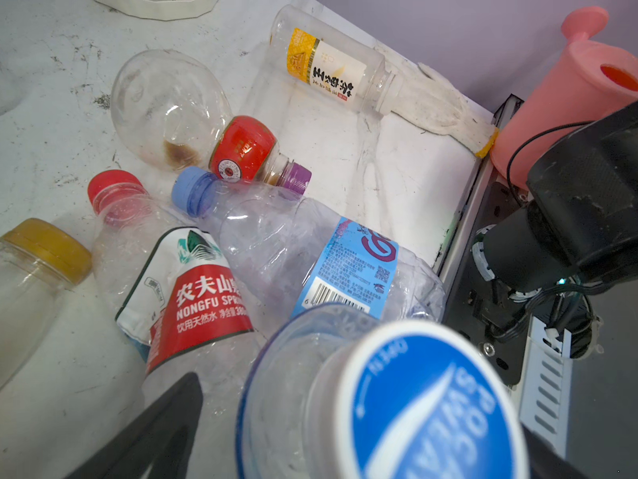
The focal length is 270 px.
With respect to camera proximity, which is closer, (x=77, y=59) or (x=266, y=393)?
(x=266, y=393)

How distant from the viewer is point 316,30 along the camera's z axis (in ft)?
0.915

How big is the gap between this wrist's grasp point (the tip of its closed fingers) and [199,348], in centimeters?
6.3

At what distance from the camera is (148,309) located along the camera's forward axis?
0.159 m

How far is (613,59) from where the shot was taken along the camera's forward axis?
246mm

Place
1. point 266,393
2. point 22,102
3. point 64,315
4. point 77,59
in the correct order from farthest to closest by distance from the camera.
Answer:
1. point 77,59
2. point 22,102
3. point 64,315
4. point 266,393

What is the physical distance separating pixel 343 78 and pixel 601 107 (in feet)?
0.795

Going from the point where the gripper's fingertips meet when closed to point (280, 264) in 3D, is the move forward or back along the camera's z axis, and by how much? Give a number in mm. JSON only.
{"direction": "forward", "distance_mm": 70}

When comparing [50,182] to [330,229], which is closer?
[330,229]

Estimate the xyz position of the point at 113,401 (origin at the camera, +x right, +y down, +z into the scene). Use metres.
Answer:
(-0.117, 0.086, 0.159)

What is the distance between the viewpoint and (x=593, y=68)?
235mm

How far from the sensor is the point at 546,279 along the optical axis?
202 mm

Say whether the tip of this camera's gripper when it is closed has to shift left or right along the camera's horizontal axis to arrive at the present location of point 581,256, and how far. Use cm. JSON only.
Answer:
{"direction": "right", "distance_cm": 15.5}

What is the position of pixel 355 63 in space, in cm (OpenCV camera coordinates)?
(3.9, -17.2, 27.7)

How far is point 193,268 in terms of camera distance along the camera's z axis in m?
0.140

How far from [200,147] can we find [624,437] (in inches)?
15.76

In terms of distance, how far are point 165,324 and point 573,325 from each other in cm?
34.1

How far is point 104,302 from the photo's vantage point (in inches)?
7.09

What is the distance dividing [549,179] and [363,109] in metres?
0.210

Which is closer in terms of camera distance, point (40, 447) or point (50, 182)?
point (40, 447)

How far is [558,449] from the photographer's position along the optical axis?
0.650 feet

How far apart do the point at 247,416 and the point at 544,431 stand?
253mm

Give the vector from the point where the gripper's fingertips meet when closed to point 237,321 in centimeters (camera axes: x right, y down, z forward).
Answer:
(-4.3, -1.1, 4.1)

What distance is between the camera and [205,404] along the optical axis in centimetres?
12.0

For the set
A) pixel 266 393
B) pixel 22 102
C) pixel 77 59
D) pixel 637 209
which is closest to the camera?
pixel 266 393

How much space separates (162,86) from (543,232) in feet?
0.942

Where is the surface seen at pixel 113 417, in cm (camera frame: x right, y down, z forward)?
(-11.4, 9.3, 15.6)
